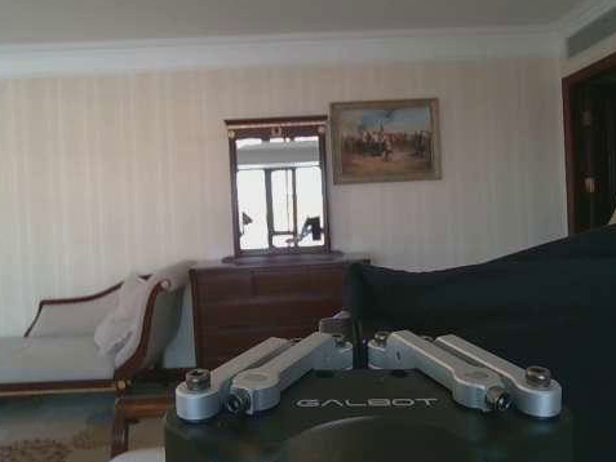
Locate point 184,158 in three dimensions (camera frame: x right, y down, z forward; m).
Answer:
(-0.898, -0.533, 3.706)

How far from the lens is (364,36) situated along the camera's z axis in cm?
365.4

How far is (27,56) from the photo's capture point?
3635 mm

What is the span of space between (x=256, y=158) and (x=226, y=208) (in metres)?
0.426

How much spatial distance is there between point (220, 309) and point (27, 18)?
2.155 metres

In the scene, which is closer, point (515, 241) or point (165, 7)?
point (165, 7)

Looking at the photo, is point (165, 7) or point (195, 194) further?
point (195, 194)

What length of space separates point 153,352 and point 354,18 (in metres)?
2.511

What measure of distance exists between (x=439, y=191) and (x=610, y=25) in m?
1.513

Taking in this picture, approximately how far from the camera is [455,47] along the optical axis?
3.673 meters

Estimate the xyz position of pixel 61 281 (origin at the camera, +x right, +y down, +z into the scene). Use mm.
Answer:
(-1781, 366, 3740)

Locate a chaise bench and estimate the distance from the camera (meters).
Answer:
(44,345), 3.412 meters

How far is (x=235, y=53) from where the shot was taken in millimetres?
3667

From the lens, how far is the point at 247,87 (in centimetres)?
368.4

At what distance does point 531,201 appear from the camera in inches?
147.18

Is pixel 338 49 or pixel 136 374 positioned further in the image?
pixel 338 49

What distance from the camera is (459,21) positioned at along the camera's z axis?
3496 mm

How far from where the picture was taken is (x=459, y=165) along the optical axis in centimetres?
372.2
